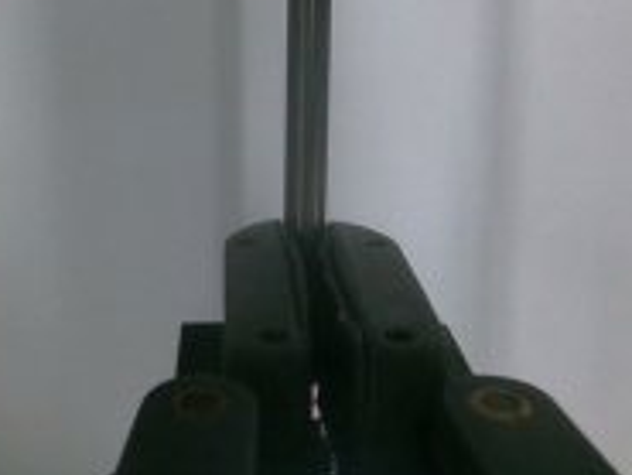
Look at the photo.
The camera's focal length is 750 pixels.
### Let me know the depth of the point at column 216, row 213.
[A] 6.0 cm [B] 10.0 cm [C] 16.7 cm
[C] 16.7 cm

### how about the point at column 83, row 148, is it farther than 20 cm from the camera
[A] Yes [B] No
[B] No

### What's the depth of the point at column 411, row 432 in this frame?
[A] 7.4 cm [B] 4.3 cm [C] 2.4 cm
[A] 7.4 cm

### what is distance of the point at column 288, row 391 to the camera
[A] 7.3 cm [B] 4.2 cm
[A] 7.3 cm

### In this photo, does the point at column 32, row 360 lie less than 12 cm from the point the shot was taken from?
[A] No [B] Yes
[A] No

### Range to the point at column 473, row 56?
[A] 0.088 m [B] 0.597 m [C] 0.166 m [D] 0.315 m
[C] 0.166 m

